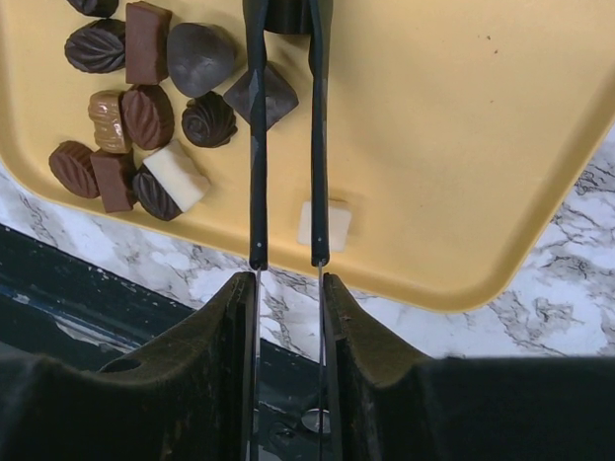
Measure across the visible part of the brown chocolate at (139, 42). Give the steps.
Actual size ≈ 1.8 cm
Edge pixels: (125, 42), (166, 42)
Size in pixels = 166 − 125 = 41 px
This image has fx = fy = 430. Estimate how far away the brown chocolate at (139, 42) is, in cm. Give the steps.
Depth = focal length × actual size ÷ size in pixels = 430 × 1.8 ÷ 41 = 18.9 cm
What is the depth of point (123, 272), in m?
0.30
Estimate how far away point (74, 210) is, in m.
0.28
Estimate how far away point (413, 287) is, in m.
0.27
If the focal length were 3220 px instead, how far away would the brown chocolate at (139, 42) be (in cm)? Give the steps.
Depth = focal length × actual size ÷ size in pixels = 3220 × 1.8 ÷ 41 = 141.4 cm
